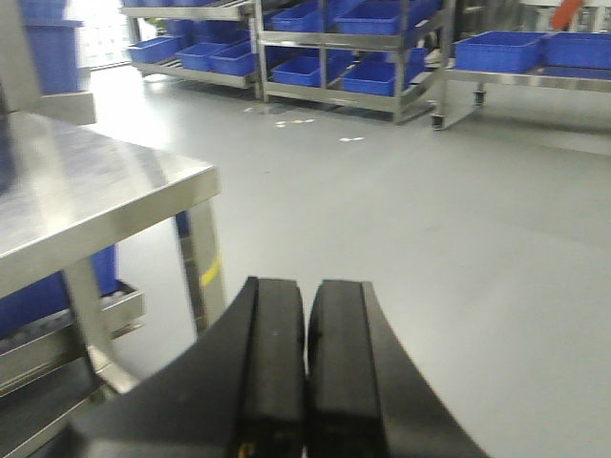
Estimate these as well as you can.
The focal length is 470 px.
I'd like the distance from the camera to the surface at (88,239). (in m) Digits only.
0.455
What is the distance between the camera and the steel table at (94,180)? (in m) Digits only.
0.548
Is the surface at (298,160) nearer to the point the photo was taken from than the surface at (514,433)? Write 1 for yes and 0 for no.
0
Estimate the distance from the camera to the surface at (27,343). (in m) Digits only.
1.022
The surface at (372,90): less than 2.1 m from camera? Write 1 for yes and 0 for no.
0
distance the steel table at (94,180) and the surface at (372,90)
(in m) Digits only.
2.796
